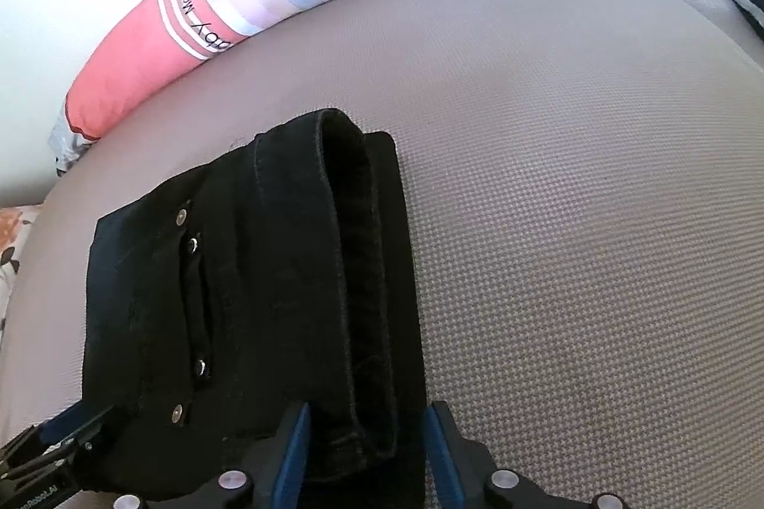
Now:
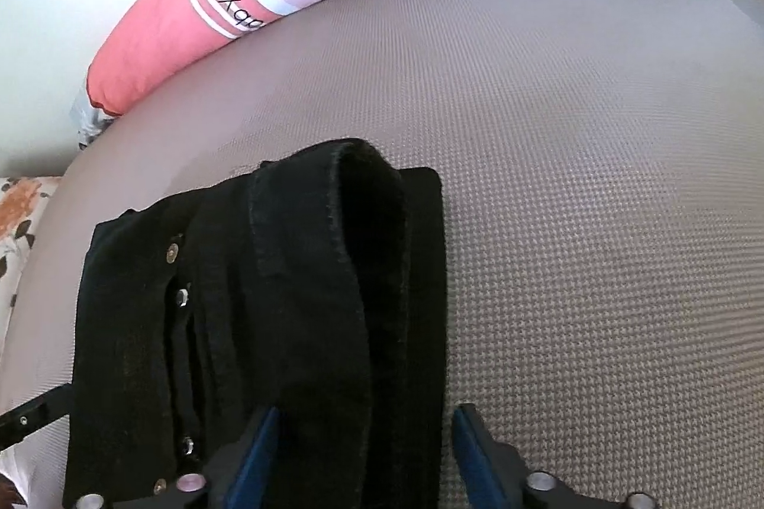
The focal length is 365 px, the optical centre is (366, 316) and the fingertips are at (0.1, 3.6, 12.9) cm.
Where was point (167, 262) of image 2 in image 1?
[177, 225]
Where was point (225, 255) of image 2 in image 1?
[232, 203]
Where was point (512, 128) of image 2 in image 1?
[453, 102]
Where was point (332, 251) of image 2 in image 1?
[320, 188]
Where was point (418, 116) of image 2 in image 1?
[376, 101]
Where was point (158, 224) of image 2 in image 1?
[164, 198]
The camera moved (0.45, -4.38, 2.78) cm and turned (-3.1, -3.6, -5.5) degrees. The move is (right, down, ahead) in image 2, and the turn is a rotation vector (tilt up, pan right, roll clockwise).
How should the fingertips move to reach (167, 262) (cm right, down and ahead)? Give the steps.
In image 1: (177, 225)
Lens distortion: too large to triangulate
Estimated depth ≈ 16.0 cm
Right of the camera ≈ -9.8 cm
Down from the camera ≈ -2.7 cm
From the fingertips = (right, down, depth) - fingertips = (-9.8, -2.7, 16.0) - (0.1, 3.6, 12.9) = (-9.9, -6.3, 3.1) cm
Would the fingertips close on that exact spot? no
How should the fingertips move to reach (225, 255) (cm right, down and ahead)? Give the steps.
In image 1: (232, 203)
Lens distortion: too large to triangulate
Estimated depth ≈ 13.5 cm
Right of the camera ≈ -5.6 cm
Down from the camera ≈ -2.4 cm
From the fingertips = (right, down, depth) - fingertips = (-5.6, -2.4, 13.5) - (0.1, 3.6, 12.9) = (-5.7, -6.0, 0.6) cm
Would the fingertips close on that exact spot? no
